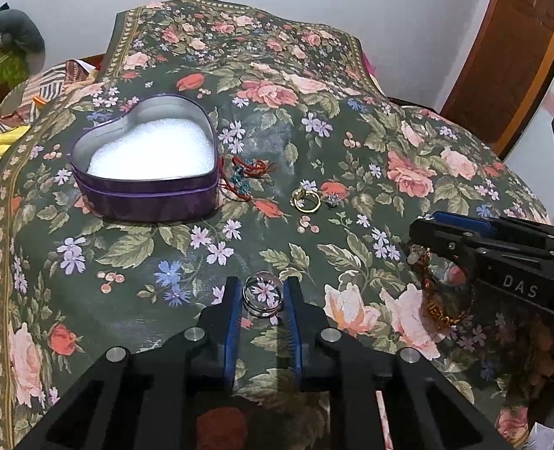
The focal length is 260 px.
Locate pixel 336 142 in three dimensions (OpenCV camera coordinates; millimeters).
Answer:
(53, -72, 218)

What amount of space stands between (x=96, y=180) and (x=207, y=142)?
0.236 feet

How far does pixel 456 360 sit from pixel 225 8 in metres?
0.897

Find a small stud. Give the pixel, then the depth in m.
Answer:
(333,200), 0.198 m

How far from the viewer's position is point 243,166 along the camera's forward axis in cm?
18.9

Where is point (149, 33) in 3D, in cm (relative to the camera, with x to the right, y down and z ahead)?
(-27.6, -42.3, 40.7)

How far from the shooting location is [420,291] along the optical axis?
16.0cm

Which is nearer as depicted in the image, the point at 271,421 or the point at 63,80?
the point at 271,421

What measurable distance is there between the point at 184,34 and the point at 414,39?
5.690 feet

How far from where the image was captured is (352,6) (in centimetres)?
111.2

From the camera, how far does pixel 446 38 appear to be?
51.64 inches

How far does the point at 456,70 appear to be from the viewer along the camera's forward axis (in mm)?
1497

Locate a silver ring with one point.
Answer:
[263,301]

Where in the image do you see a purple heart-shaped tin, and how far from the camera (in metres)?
(145, 167), 0.141 metres

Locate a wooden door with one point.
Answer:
(517, 40)

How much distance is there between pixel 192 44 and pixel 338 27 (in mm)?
1244

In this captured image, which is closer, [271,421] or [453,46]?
[271,421]

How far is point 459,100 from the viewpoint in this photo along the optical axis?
1.538 meters

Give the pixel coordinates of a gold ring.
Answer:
(306, 200)

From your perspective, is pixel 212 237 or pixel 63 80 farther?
pixel 63 80

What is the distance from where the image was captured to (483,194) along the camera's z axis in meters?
0.195

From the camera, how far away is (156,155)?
0.148 m

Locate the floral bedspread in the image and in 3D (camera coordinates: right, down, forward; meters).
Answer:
(306, 87), at (0.034, -0.155, 0.265)
